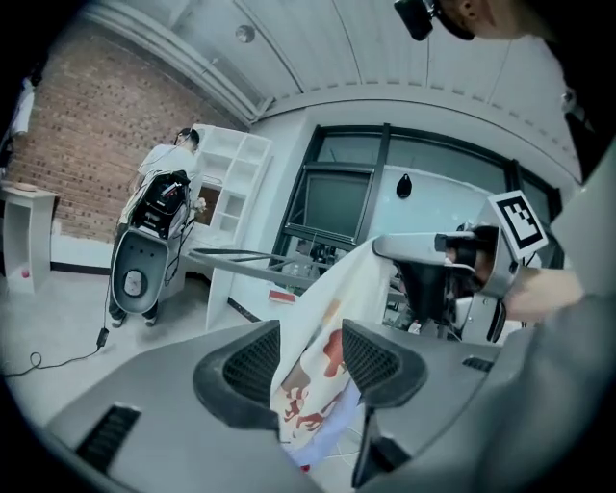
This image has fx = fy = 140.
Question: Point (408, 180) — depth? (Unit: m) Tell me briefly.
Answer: 1.23 metres or so.

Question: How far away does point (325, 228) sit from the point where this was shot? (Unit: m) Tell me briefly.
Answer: Looks like 1.72 metres.

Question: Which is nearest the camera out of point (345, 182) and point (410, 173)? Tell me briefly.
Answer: Point (410, 173).

